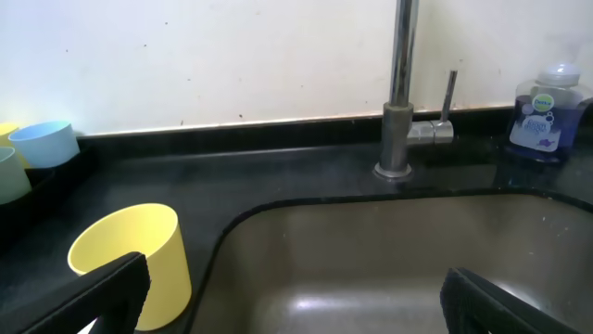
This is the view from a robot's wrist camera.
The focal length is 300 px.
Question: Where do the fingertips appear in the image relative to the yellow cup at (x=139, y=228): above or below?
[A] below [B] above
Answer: A

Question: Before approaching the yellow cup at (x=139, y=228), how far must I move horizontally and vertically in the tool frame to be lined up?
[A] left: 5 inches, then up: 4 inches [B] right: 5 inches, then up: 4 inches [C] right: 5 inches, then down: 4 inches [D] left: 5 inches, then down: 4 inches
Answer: D

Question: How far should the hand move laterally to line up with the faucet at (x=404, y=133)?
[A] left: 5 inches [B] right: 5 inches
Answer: B

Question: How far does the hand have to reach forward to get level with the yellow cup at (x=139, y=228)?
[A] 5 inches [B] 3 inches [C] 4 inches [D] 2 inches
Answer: A

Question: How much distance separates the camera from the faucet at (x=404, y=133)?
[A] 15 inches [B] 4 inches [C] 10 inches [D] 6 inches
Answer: A

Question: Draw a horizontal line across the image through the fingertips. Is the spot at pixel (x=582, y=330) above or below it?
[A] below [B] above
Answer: A

